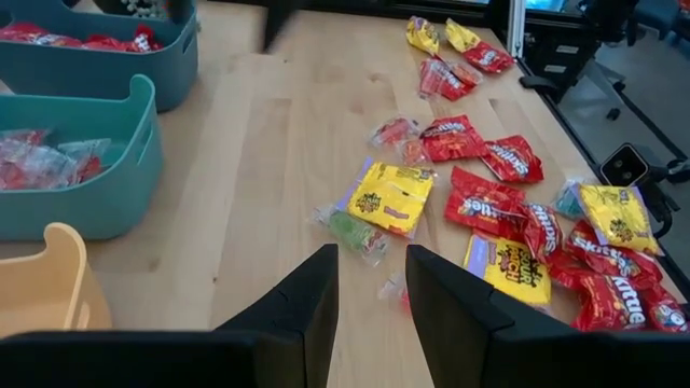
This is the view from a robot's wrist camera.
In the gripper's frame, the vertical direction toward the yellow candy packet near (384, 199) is down.
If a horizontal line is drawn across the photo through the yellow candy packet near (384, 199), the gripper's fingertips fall below it.
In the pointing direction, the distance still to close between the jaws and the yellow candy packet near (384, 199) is 22.0 centimeters.
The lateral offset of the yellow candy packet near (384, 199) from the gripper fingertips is 2.4 centimeters right.
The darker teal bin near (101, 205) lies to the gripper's left.
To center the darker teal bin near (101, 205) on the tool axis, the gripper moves 18.8 centimeters left and 3.5 centimeters down.
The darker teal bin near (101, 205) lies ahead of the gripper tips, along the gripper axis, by 13.6 centimeters.
